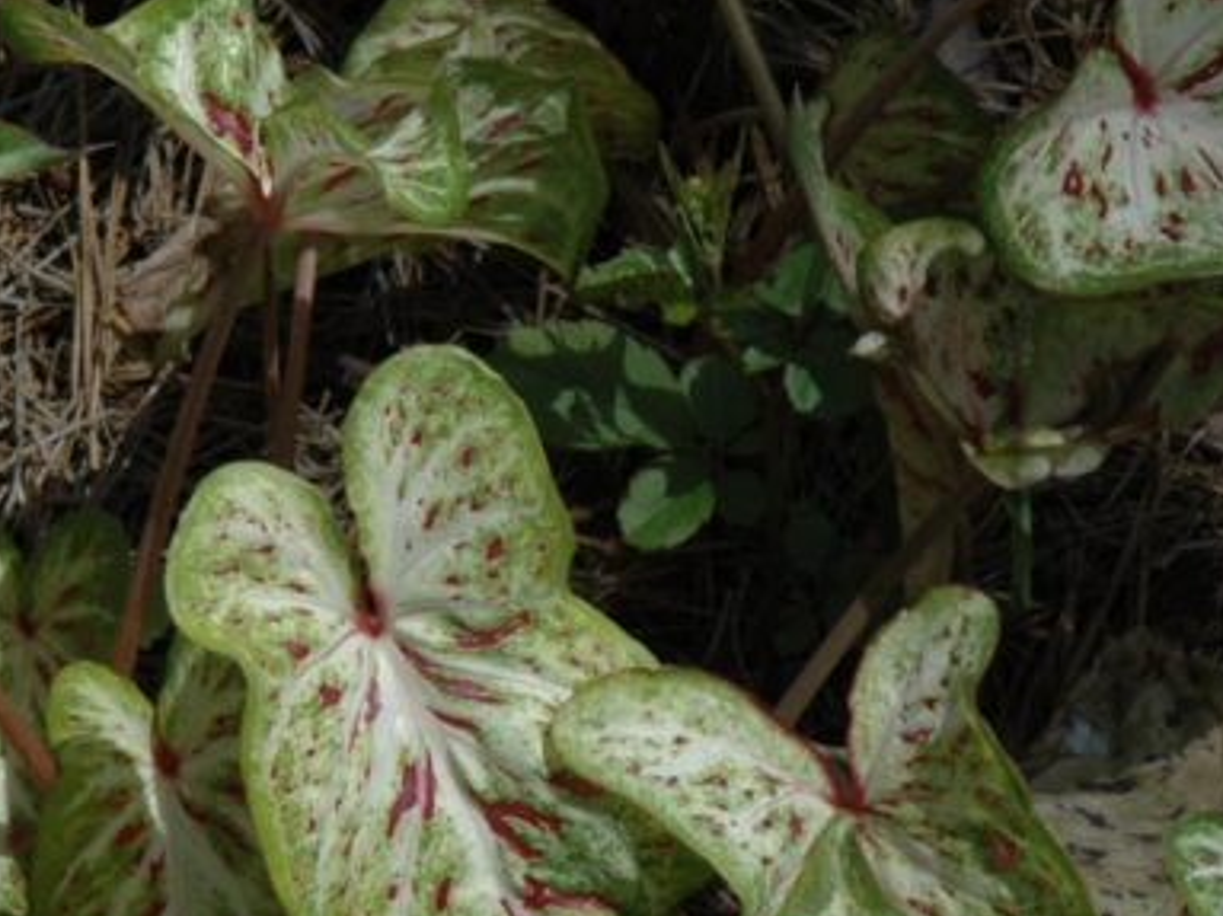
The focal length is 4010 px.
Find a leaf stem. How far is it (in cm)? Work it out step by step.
Pixel: (177, 470)
Opposite edges: (116, 668), (257, 250)
Apparent size = √((257 − 116)² + (668 − 250)²) = 441 px
True size ≈ 9.7 cm
Distance from the camera = focal length × true size ÷ apparent size = 4010 × 9.7 ÷ 441 = 88.2 cm
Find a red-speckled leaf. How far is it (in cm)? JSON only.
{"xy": [435, 745], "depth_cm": 80.7}
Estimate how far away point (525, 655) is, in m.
0.811
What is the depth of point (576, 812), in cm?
80.3
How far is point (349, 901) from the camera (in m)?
0.786
